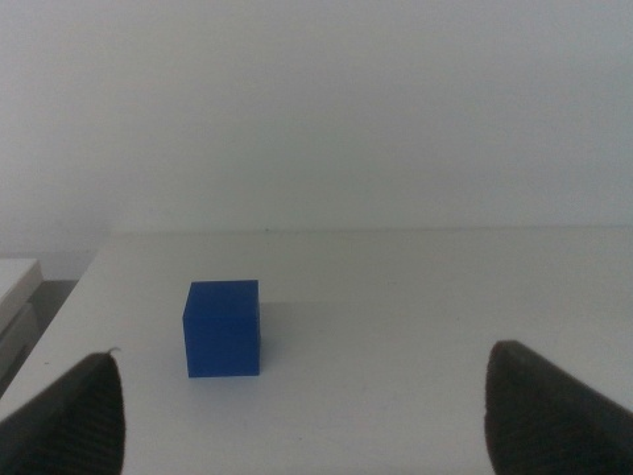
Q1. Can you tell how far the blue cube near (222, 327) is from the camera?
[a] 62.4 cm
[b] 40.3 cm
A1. b

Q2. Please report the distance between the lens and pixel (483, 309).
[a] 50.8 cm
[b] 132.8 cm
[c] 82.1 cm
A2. a

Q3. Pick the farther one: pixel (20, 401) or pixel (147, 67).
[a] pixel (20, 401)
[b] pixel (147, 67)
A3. b

